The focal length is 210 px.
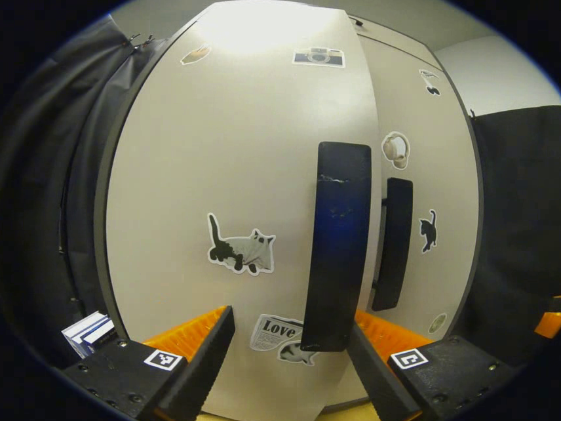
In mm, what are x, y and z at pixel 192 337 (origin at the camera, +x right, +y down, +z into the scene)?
(-51, 81, 91)

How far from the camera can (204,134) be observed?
152mm

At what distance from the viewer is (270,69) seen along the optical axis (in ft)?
0.503

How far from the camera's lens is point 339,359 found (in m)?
0.130

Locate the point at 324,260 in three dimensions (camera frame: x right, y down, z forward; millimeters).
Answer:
(24, 31, 111)

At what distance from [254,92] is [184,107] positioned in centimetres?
6.6

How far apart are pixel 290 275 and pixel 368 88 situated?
0.189m

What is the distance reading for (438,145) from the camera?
0.219 metres

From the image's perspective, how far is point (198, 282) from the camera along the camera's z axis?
0.476 ft

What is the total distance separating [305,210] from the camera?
14.3cm

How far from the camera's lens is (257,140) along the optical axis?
14.9 cm

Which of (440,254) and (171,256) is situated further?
(440,254)

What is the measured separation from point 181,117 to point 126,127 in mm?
72

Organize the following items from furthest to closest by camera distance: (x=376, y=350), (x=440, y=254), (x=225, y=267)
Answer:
(x=440, y=254)
(x=225, y=267)
(x=376, y=350)

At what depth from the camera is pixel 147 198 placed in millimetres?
152

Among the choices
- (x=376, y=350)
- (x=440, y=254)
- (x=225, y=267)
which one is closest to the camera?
(x=376, y=350)

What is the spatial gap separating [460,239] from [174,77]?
42.2cm

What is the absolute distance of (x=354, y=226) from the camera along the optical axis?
0.360ft

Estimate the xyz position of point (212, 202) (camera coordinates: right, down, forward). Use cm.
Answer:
(-5.0, -0.7, 14.8)

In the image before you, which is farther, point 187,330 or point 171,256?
point 171,256

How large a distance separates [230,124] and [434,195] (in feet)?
0.814

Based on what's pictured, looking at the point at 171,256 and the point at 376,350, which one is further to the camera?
the point at 171,256

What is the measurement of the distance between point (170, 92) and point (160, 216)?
14.3 centimetres
